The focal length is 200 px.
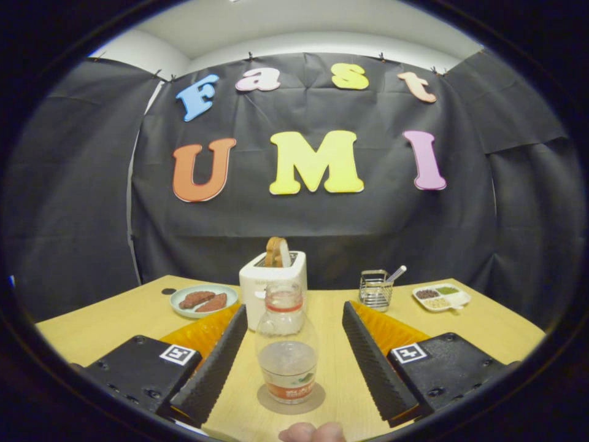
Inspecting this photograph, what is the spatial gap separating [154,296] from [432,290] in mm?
845

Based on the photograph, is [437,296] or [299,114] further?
[299,114]

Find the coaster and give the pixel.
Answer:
(318,402)

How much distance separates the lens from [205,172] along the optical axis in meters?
0.775

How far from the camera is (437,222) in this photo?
644 mm

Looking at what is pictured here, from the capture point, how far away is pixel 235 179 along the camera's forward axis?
75.2cm

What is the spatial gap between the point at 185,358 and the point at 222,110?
106.0 centimetres

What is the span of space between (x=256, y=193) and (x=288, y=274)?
1.533 ft

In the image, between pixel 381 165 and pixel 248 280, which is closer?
pixel 248 280

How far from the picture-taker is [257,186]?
73.7cm

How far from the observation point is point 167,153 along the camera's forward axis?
0.820 metres

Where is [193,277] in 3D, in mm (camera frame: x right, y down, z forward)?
(-436, 277, 759)

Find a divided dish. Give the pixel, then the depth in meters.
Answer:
[441,298], 0.401 meters

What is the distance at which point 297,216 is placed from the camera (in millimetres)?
707

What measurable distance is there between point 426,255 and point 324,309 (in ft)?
1.609

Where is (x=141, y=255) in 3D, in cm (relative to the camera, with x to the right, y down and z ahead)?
(-79.7, 19.7, 81.2)

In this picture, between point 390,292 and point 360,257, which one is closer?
point 390,292

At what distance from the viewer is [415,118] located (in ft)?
2.200

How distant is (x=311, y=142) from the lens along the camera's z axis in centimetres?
73.4
